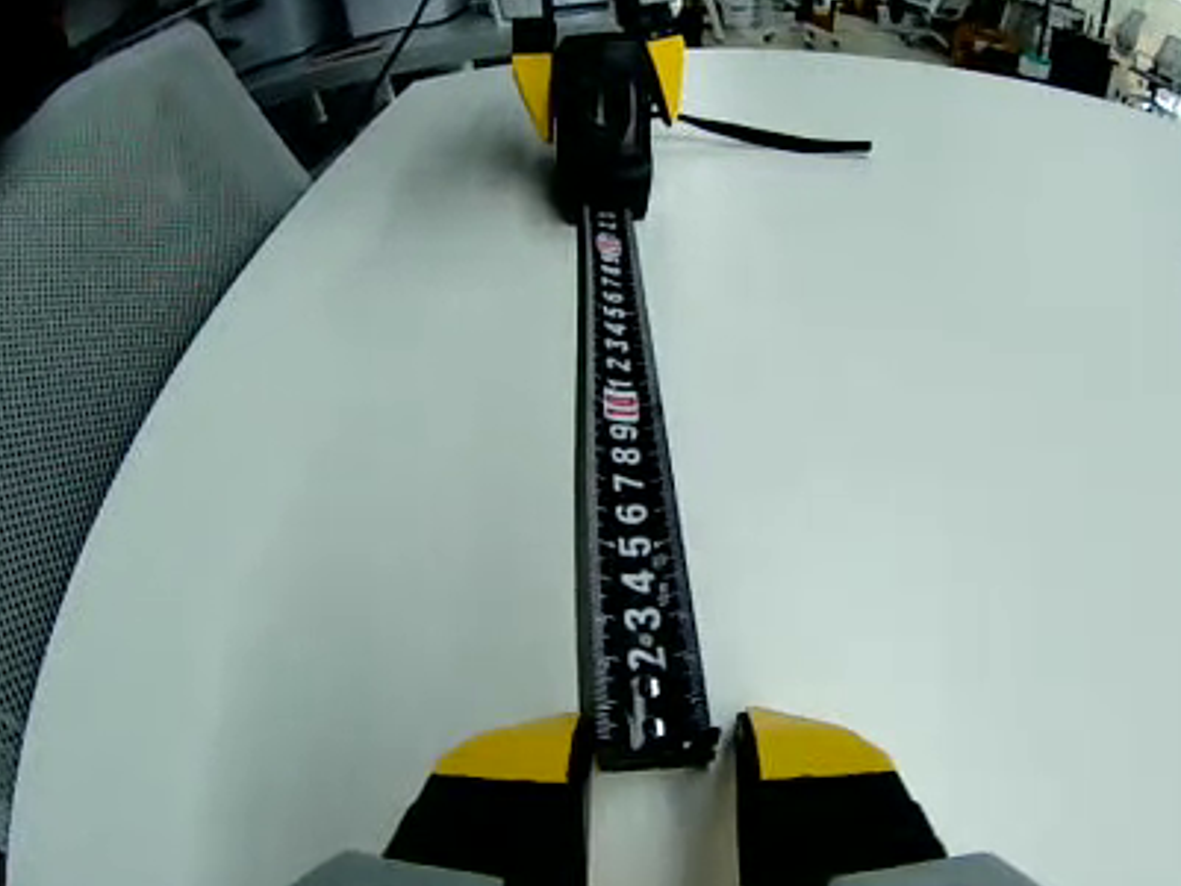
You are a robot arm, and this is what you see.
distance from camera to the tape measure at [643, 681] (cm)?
12.1
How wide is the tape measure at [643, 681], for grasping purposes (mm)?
25
